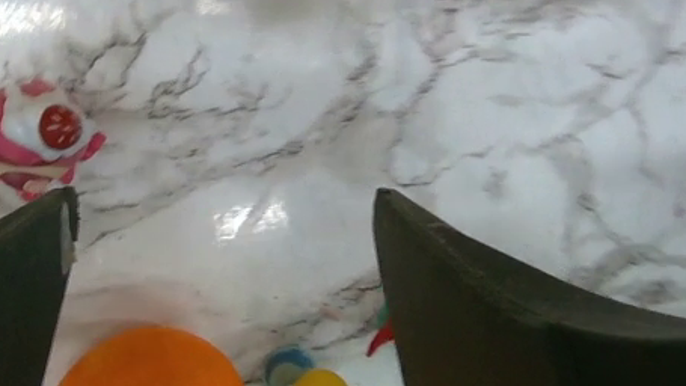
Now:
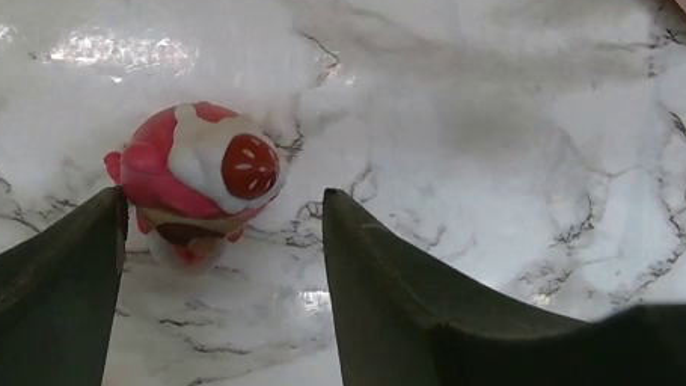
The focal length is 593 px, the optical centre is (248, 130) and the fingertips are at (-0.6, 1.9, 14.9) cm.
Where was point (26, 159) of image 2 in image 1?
out of view
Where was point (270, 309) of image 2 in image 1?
[147, 169]
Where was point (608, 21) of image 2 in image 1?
out of view
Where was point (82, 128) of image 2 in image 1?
out of view
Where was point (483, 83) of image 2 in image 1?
out of view
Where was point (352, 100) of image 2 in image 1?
out of view
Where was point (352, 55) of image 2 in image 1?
out of view
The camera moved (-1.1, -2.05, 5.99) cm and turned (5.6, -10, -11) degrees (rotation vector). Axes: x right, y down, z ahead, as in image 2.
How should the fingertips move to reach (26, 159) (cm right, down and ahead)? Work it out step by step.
Same point in image 1: out of view, so can't triangulate
Depth ≈ 17.6 cm
Right of the camera = (x − centre x) × depth ÷ focal length = (26 − 248) × 17.6 ÷ 593 = -6.6 cm
Down from the camera = (y − centre y) × depth ÷ focal length = (159 − 130) × 17.6 ÷ 593 = 0.9 cm
From the fingertips = (right, down, depth) − fingertips = (-6.6, 0.9, 17.6) − (-0.6, 1.9, 14.9) = (-6.0, -1.0, 2.7) cm
Would closing now pinch that exact spot? no
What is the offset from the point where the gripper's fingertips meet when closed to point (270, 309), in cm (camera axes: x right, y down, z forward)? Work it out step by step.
Same point in image 1: (147, 169)
Lens distortion: small
With the camera's turn undone = (147, 169) rotated by (-5.6, 10, 11) degrees = (239, 216)
Shift in y = 216 − 309 = -93 px
Pixels from centre = 216 − 130 = 86 px
Depth = (focal length × move down − pixels from centre × move ahead) ÷ shift = (593 × (-2.05) − 86 × 5.99) ÷ (-93) = (-1215.65 − 515.14) ÷ (-93) = -1730.79 ÷ (-93) = 18.6 cm
Right of the camera = (x − centre x) × depth ÷ focal length = (270 − 248) × 18.6 ÷ 593 = 0.7 cm
Down from the camera = (y − centre y) × depth ÷ focal length = (309 − 130) × 18.6 ÷ 593 = 5.6 cm
From the fingertips = (right, down, depth) − fingertips = (0.7, 5.6, 18.6) − (-0.6, 1.9, 14.9) = (1.3, 3.7, 3.7) cm
Would closing now pinch that exact spot? no
